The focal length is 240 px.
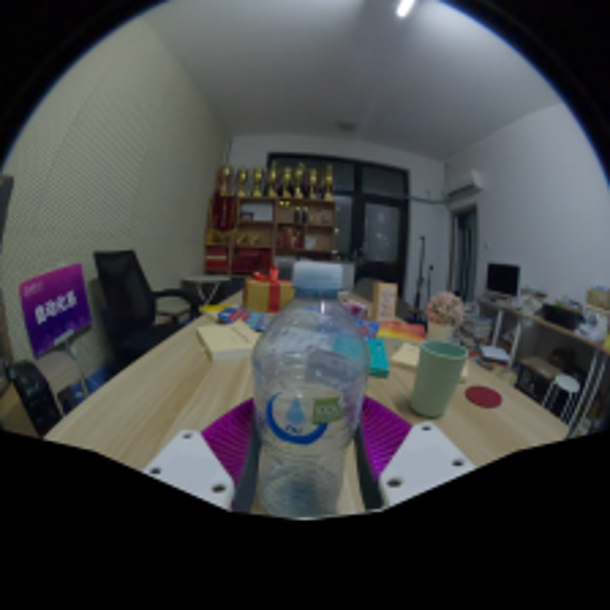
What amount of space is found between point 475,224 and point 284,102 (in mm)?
3386

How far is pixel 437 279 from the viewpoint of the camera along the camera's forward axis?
12.401ft

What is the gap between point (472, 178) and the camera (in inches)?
92.27

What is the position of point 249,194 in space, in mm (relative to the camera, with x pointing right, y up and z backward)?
(-855, 1625, -3220)

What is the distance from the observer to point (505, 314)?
7.323 ft

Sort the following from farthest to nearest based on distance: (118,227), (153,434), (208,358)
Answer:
(118,227), (208,358), (153,434)

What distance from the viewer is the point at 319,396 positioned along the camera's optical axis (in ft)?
0.31

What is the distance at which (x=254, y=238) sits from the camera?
3344 mm

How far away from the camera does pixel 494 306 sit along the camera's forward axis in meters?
2.06

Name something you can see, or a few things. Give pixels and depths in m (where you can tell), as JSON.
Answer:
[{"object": "water bottle", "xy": [309, 382]}, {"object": "green cup", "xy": [439, 377], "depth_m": 0.291}]

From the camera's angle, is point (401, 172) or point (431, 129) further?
point (401, 172)

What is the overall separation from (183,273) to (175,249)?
1.296 feet

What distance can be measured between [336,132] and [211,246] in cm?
266.3

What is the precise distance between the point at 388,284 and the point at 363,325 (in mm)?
234

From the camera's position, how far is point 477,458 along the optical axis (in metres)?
0.19

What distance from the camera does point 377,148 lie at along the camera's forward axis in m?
3.28

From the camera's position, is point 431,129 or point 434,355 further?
point 431,129

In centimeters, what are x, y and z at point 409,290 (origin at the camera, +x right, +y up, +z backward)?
(176.1, 23.3, -379.4)
